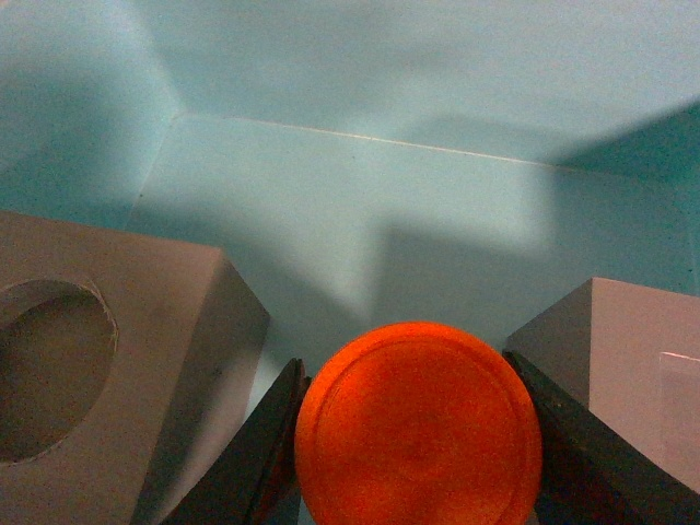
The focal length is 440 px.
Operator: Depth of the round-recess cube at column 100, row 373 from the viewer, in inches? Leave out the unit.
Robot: 5.1
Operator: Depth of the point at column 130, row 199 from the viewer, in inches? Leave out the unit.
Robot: 9.5
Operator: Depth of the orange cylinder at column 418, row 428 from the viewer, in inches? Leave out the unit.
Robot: 3.1
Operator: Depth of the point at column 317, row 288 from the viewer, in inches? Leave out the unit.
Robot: 8.9
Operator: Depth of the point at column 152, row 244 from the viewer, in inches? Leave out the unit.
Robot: 5.6
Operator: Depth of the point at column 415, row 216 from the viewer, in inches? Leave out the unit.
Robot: 9.5
